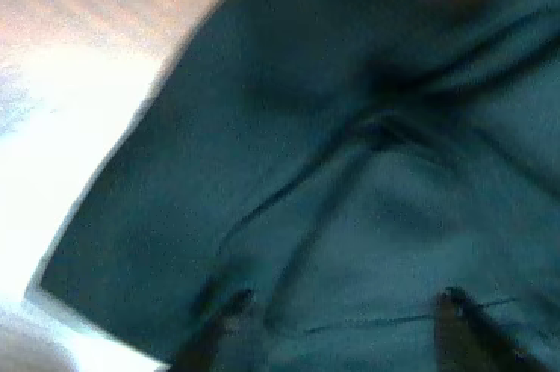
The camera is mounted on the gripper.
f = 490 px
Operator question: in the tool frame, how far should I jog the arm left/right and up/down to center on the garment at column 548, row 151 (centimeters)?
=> 10 centimeters to the right, 4 centimeters down
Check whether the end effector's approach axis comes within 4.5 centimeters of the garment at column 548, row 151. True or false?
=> False
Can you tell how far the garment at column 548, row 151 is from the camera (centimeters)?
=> 23 centimeters
